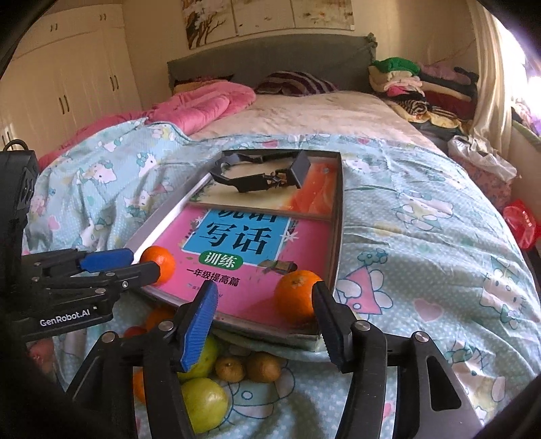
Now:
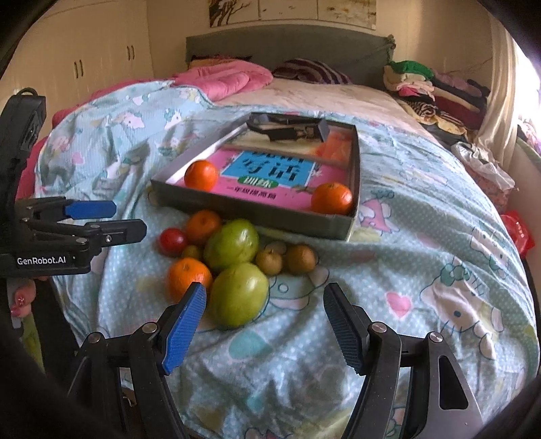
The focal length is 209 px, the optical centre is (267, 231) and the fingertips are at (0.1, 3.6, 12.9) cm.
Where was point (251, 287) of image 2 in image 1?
[207, 407]
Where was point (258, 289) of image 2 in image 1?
[215, 408]
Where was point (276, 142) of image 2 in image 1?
[246, 193]
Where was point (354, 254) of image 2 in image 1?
[324, 363]
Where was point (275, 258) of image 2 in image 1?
[234, 370]
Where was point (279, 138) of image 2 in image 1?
[248, 189]
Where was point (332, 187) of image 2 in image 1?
[296, 284]
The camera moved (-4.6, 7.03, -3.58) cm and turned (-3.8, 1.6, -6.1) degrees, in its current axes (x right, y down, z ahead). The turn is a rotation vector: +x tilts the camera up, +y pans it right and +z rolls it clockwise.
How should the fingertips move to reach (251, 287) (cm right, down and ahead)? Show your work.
Same point in image 1: (207, 407)
Lens distortion: too large to triangulate
Estimated depth ≈ 14.2 cm
Right of the camera = (x − centre x) × depth ÷ focal length = (251 − 267) × 14.2 ÷ 209 = -1.1 cm
Down from the camera = (y − centre y) × depth ÷ focal length = (287 − 231) × 14.2 ÷ 209 = 3.8 cm
From the fingertips = (right, down, depth) − fingertips = (-1.1, 3.8, 14.2) − (0.1, 3.6, 12.9) = (-1.2, 0.2, 1.3) cm
Would closing now pinch that exact spot? maybe
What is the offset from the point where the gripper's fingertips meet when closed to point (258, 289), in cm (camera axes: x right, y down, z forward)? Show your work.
Same point in image 1: (215, 408)
Lens distortion: too large to triangulate
Estimated depth ≈ 14.4 cm
Right of the camera = (x − centre x) × depth ÷ focal length = (258 − 267) × 14.4 ÷ 209 = -0.6 cm
Down from the camera = (y − centre y) × depth ÷ focal length = (289 − 231) × 14.4 ÷ 209 = 4.0 cm
From the fingertips = (right, down, depth) − fingertips = (-0.6, 4.0, 14.4) − (0.1, 3.6, 12.9) = (-0.7, 0.4, 1.5) cm
Would closing now pinch that exact spot? maybe
